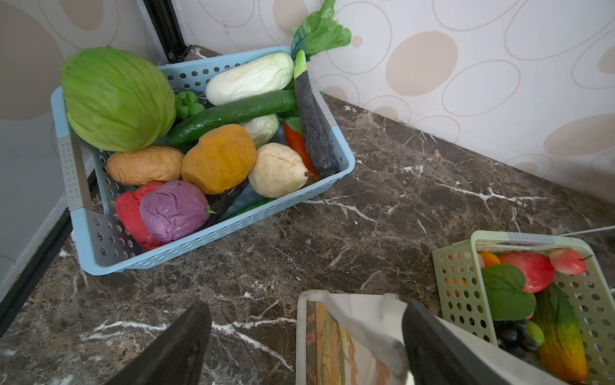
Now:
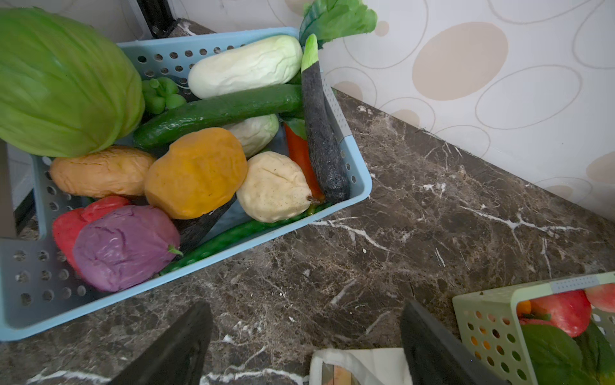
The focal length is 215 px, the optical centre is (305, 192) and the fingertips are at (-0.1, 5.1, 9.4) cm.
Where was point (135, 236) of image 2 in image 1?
[183, 198]
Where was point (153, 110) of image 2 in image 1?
[181, 116]
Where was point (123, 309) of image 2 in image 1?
[162, 274]
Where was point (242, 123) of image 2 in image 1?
[249, 122]
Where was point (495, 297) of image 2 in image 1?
[462, 242]
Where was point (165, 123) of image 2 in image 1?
[192, 124]
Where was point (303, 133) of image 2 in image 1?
[298, 128]
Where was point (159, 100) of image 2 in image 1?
[185, 108]
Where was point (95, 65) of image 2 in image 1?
[148, 82]
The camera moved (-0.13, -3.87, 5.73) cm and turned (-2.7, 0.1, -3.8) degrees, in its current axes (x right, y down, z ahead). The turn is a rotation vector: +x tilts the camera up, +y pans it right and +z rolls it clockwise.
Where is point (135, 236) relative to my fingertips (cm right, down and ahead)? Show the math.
In image 1: (183, 198)
Lens distortion: small
Corrected for the turn = (183, 198) rotated by (2.7, -0.1, 3.8) degrees = (183, 180)
Shift in y = 180 - 236 = -56 px
Pixels from centre = 180 - 192 = -12 px
Depth = (focal length · move down - pixels from centre · move ahead) / shift = (215 · (-3.87) - (-12) · 5.73) / (-56) = (-832.05 - (-68.76)) / (-56) = -763.29 / (-56) = 13.6 cm
Right of the camera ≈ -10.7 cm
Down from the camera ≈ 2.6 cm
Offset = (right, down, depth) - fingertips = (-10.7, 2.6, 13.6) - (-0.1, 5.1, 9.4) = (-10.6, -2.5, 4.2) cm
Between the fingers? no
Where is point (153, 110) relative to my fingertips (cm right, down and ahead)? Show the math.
In image 1: (181, 116)
Lens distortion: small
Corrected for the turn = (181, 116) rotated by (2.7, -0.1, 3.8) degrees = (184, 96)
Shift in x = 184 - 153 = 31 px
Pixels from centre = 184 - 305 = -121 px
Depth = (focal length · move right - pixels from centre · move ahead) / shift = (215 · (-0.13) - (-121) · 5.73) / 31 = (-27.95 - (-693.33)) / 31 = 665.38 / 31 = 21.5 cm
Right of the camera ≈ -15.2 cm
Down from the camera ≈ -7.7 cm
Offset = (right, down, depth) - fingertips = (-15.2, -7.7, 21.5) - (-0.1, 5.1, 9.4) = (-15.1, -12.8, 12.1) cm
Between the fingers? no
